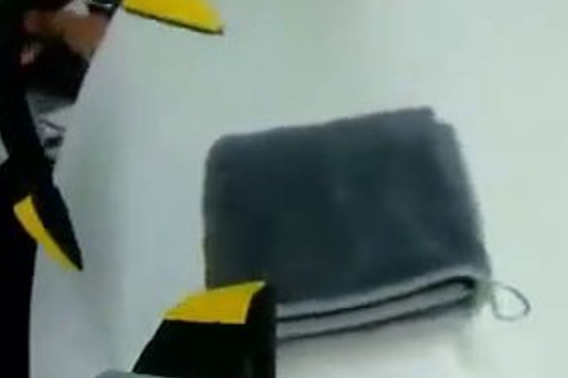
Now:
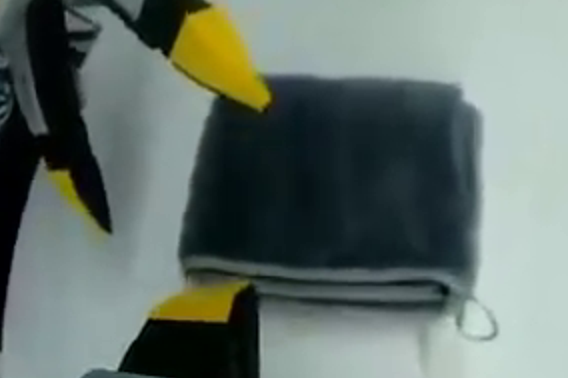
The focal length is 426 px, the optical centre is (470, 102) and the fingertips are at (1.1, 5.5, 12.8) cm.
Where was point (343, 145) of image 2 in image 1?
[339, 178]
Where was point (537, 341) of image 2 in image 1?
[562, 316]
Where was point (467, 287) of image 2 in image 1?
[488, 276]
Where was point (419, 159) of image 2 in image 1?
[411, 175]
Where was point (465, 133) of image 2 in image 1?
[445, 145]
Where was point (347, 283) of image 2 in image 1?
[375, 303]
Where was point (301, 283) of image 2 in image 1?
[331, 314]
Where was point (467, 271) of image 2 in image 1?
[484, 264]
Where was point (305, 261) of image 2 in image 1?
[331, 290]
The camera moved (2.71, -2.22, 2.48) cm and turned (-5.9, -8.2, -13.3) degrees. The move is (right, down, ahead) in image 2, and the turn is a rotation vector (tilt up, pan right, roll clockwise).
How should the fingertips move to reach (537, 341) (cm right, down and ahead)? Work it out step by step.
In image 1: (562, 316)
Lens distortion: too large to triangulate
Depth ≈ 27.1 cm
Right of the camera ≈ 4.8 cm
Down from the camera ≈ 17.2 cm
Offset = (right, down, depth) - fingertips = (4.8, 17.2, 27.1) - (1.1, 5.5, 12.8) = (3.7, 11.7, 14.3) cm
Would the fingertips close on that exact spot? no
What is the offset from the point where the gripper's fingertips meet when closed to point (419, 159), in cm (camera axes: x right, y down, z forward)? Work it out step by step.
In image 1: (411, 175)
Lens distortion: small
Without the rotation = (411, 175) rotated by (5.9, 8.2, 13.3) degrees = (462, 122)
Disparity in x = 462 - 419 = 43 px
Pixels from centre = 462 - 470 = -8 px
Depth = (focal length · move right - pixels from centre · move ahead) / disparity = (426 · 2.71 - (-8) · 2.48) / 43 = (1154.46 - (-19.84)) / 43 = 1174.3 / 43 = 27.3 cm
Right of the camera = (x - centre x) · depth / focal length = (419 - 470) · 27.3 / 426 = -3.3 cm
Down from the camera = (y - centre y) · depth / focal length = (159 - 102) · 27.3 / 426 = 3.7 cm
Offset = (right, down, depth) - fingertips = (-3.3, 3.7, 27.3) - (1.1, 5.5, 12.8) = (-4.4, -1.8, 14.5) cm
Would the fingertips close on that exact spot? no
